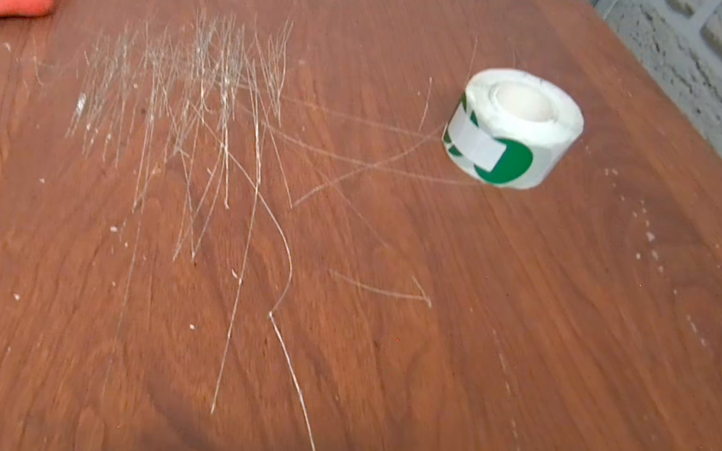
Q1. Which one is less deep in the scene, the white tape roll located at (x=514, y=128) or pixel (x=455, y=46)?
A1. It looks like the white tape roll located at (x=514, y=128) is nearer.

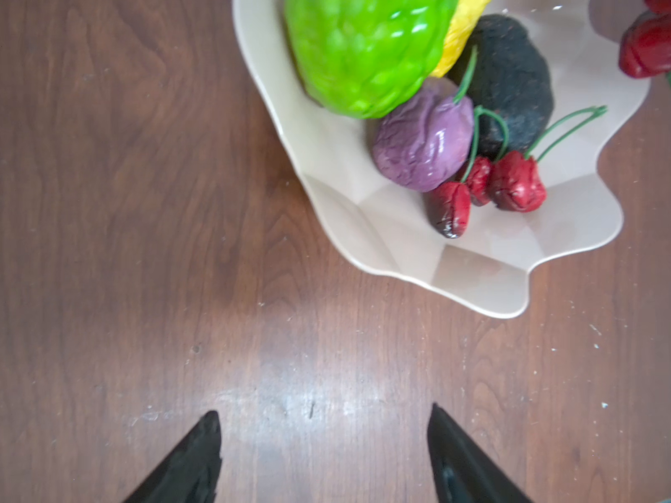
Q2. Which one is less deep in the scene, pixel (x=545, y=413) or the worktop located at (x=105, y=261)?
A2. It looks like the worktop located at (x=105, y=261) is nearer.

